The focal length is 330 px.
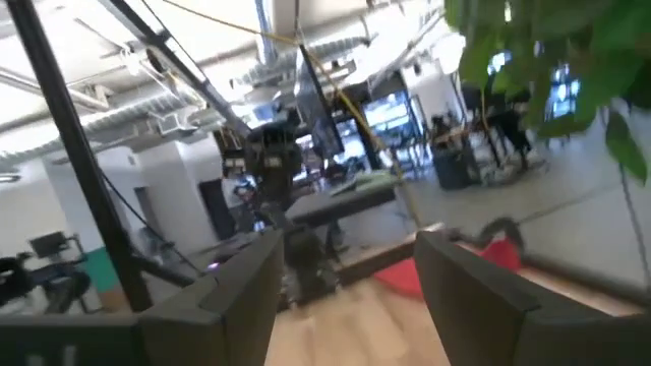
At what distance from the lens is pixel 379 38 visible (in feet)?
15.758

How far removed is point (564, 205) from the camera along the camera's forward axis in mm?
2928

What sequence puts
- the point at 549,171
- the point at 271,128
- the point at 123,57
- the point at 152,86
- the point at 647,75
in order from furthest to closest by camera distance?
the point at 152,86, the point at 549,171, the point at 123,57, the point at 271,128, the point at 647,75

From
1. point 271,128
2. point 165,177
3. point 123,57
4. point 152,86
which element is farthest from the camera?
point 165,177

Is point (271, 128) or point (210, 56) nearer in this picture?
point (271, 128)

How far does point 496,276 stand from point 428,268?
0.080ft

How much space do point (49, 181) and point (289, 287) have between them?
508.7cm

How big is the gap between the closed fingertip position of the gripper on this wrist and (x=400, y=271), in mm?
624

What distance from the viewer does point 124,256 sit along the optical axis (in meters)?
0.700

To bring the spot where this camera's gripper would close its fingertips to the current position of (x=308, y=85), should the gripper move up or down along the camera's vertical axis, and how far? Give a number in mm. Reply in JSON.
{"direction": "up", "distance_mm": 384}

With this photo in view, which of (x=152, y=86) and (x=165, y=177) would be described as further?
(x=165, y=177)

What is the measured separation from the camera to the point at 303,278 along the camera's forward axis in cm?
75.2

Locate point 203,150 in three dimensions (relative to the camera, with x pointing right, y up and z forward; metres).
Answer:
(-1.802, 0.522, 5.026)

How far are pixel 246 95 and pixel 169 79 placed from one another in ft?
3.721

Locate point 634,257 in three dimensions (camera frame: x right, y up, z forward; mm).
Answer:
(1775, -412, 1864)

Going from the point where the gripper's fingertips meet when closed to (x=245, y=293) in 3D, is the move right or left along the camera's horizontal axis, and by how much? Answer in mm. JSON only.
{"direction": "left", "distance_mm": 26}

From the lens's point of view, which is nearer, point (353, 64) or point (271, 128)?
point (271, 128)

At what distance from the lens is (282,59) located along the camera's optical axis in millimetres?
4740

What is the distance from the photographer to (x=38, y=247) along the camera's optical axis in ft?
13.030

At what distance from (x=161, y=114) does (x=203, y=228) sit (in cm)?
179.5

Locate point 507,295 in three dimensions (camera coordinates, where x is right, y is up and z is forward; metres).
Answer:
(0.036, -0.021, 0.064)

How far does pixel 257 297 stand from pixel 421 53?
17.973 feet

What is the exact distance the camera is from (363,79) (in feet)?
17.012

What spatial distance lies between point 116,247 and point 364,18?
4775 mm

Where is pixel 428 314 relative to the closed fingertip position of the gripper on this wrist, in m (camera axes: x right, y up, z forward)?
(0.159, -0.188, 0.417)

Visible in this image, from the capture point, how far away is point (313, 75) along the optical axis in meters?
1.145

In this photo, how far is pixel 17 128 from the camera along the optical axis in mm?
4145
